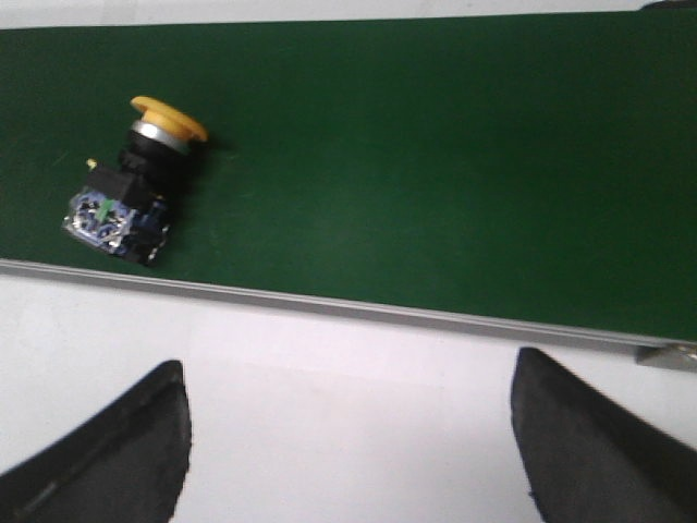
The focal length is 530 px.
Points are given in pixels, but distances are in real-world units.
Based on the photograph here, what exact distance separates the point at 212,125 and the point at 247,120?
0.020 meters

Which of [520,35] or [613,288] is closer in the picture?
[613,288]

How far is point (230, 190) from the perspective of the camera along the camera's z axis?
0.277 m

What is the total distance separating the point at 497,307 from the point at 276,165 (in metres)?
0.129

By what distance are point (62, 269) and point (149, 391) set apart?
0.233 meters

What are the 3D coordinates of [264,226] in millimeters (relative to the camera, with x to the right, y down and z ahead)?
(-40, -11, 267)

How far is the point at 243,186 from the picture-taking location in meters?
0.276

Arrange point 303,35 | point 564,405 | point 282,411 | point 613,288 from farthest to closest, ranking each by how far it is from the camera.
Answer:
point 282,411, point 303,35, point 613,288, point 564,405

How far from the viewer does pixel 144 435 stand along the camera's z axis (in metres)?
0.091

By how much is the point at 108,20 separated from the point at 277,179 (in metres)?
0.254

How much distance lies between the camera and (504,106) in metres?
0.255

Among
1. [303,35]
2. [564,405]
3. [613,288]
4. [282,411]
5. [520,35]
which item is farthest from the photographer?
[282,411]

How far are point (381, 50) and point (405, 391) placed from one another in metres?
0.184

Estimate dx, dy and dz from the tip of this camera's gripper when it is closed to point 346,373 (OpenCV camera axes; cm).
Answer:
(-0.2, 4.0, 19.4)

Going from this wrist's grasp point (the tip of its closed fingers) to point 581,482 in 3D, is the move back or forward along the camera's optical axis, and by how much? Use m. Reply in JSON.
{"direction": "back", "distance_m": 0.030}

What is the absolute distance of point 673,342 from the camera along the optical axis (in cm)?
21.5

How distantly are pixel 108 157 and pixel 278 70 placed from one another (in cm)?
10.6

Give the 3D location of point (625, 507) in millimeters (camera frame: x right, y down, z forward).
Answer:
(38, 35, 72)

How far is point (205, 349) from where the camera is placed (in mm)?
335

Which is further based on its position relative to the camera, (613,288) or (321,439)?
(321,439)

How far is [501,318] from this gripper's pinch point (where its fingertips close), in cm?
13.0

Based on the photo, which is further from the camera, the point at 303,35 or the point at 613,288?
the point at 303,35

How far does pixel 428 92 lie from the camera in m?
0.266

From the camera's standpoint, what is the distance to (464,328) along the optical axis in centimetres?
30.3

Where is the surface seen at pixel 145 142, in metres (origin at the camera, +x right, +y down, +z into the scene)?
(-0.096, -0.052, 0.261)

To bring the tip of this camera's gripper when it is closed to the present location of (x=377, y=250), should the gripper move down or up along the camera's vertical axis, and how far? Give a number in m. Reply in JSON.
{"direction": "up", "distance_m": 0.031}

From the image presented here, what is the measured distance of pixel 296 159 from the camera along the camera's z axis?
10.74 inches
